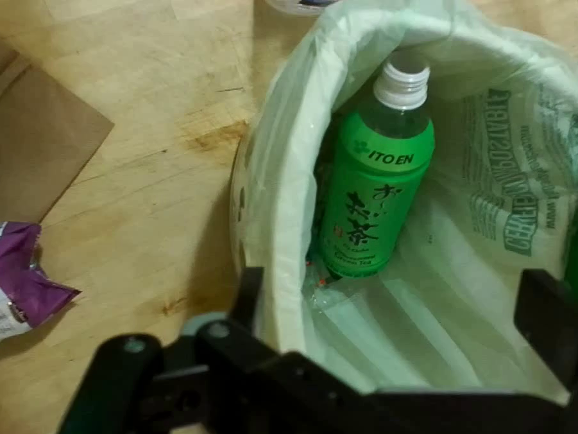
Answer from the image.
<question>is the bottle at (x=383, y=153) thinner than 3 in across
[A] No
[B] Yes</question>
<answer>B</answer>
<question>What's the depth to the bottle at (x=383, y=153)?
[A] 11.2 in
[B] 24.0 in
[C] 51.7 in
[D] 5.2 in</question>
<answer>A</answer>
